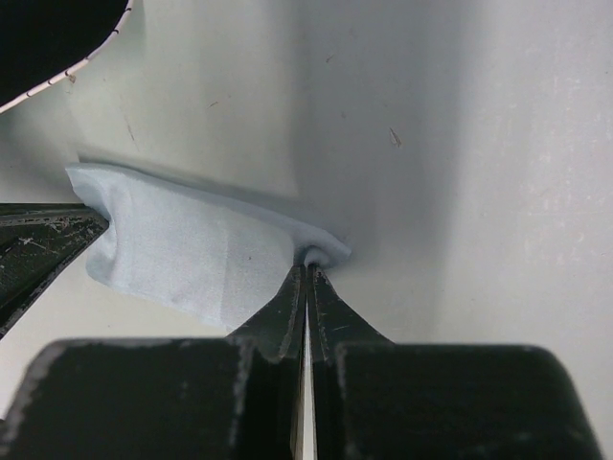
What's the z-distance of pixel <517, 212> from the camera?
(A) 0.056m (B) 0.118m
B
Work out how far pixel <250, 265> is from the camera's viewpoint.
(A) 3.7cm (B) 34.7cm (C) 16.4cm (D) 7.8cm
C
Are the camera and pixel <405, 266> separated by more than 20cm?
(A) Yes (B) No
B
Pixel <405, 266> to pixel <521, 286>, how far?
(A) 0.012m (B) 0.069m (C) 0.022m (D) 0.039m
D
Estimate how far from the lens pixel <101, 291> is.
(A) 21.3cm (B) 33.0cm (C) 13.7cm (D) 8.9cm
A
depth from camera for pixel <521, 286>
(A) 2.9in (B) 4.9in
B
